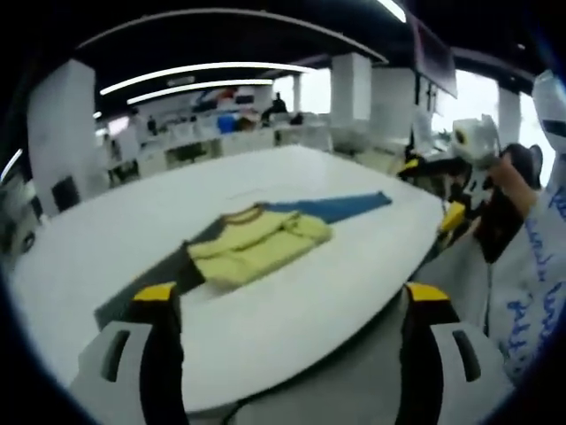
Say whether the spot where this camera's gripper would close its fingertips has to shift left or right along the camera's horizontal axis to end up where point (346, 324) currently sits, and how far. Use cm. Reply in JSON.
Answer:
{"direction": "right", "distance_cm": 9.5}

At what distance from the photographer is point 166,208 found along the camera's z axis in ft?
1.916

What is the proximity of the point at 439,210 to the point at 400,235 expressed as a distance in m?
0.302

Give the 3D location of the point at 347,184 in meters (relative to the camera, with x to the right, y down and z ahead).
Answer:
(0.236, -0.095, 0.746)

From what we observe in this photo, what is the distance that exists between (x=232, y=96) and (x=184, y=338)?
6.905 meters

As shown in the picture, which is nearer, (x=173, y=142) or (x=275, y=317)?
(x=275, y=317)

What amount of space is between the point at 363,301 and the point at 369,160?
3.672 metres

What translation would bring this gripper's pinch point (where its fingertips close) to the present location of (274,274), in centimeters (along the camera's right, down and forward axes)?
(-2.7, 8.3, 23.3)

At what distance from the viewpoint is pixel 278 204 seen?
1.975ft

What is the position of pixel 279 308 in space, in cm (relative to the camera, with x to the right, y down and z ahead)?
(-1.7, 17.2, 28.9)

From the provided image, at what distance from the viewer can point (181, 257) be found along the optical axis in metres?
0.383

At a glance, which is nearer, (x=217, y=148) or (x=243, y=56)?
(x=217, y=148)

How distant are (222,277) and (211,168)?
31.14 inches

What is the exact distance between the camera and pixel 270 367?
0.194m

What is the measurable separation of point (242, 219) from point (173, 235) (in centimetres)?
21.0

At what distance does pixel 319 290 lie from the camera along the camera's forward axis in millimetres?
322

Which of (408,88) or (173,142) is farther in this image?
(408,88)

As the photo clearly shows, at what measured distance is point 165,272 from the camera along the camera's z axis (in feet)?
1.104

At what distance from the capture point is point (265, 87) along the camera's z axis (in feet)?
19.423

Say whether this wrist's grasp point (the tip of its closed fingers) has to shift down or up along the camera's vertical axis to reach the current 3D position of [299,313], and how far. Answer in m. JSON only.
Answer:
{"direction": "down", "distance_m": 0.127}

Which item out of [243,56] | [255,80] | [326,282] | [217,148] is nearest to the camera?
[326,282]

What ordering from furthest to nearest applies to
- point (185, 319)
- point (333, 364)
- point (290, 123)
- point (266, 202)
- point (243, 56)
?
point (243, 56), point (290, 123), point (266, 202), point (185, 319), point (333, 364)

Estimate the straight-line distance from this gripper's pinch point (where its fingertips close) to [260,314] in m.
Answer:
0.205

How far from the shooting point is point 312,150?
1.280m

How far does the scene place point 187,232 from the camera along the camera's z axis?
47.0 cm

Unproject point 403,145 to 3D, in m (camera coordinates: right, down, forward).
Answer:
(1.428, -0.776, 1.957)

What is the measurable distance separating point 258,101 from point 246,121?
4.231 metres
